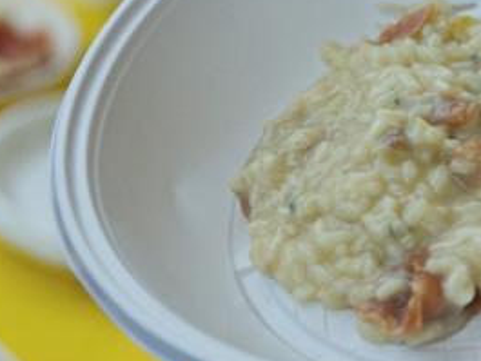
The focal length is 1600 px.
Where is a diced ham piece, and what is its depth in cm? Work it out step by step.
Position in the image: (411, 302)
Endpoints: (380, 325), (438, 278)
Apparent span = sqrt((438 - 380)^2 + (325 - 278)^2) = 75 px
Actual span: about 1.8 cm
Depth = focal length * actual span / apparent span = 1600 * 1.8 / 75 = 38.4 cm
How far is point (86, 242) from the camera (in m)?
0.36
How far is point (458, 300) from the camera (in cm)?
37.5
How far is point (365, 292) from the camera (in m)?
0.38
